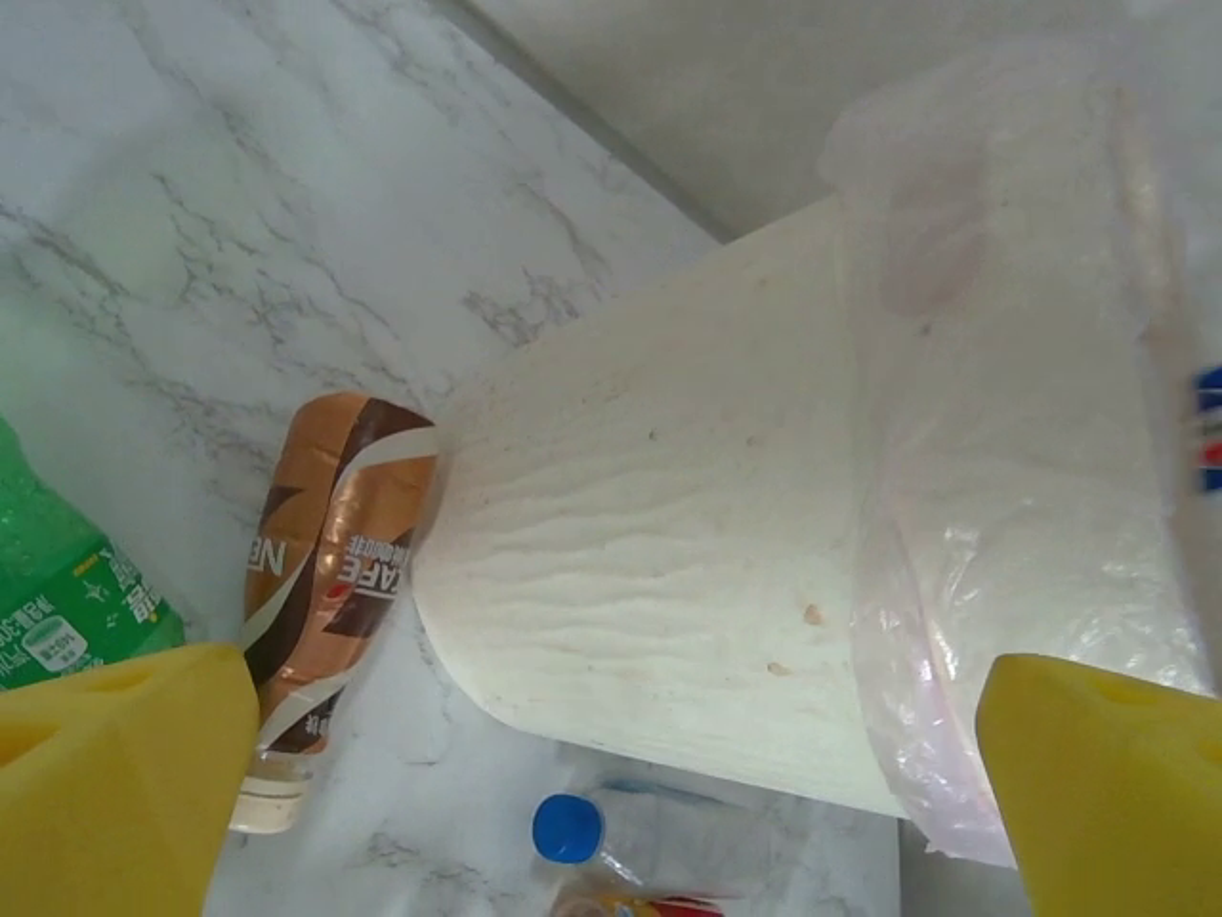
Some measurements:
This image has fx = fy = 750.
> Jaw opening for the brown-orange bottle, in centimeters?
5.0 cm
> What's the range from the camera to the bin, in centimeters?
22.2 cm
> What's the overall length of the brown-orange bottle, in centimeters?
16.1 cm
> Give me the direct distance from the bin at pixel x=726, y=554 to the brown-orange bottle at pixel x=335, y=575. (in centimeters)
14.6 cm
